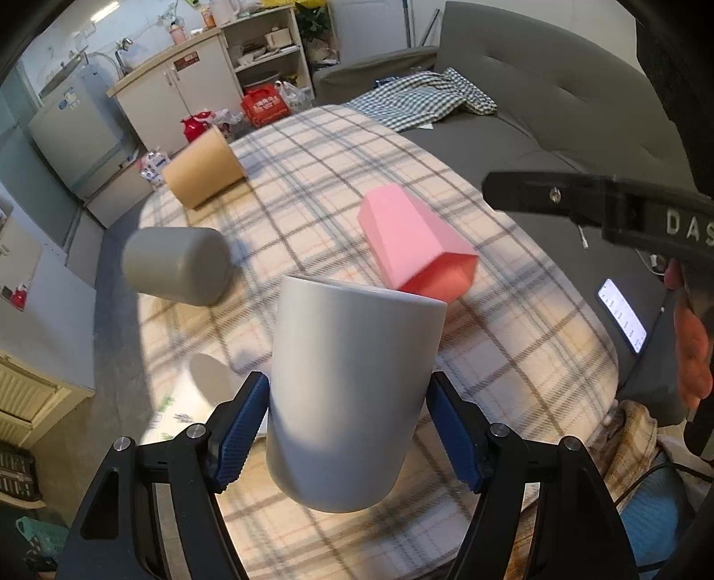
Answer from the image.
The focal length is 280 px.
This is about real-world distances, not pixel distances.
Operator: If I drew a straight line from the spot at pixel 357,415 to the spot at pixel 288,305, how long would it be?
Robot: roughly 4.5 centimeters
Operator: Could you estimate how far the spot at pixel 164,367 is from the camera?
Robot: roughly 21.3 centimeters
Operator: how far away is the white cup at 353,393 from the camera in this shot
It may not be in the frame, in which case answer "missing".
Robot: roughly 8.8 centimeters
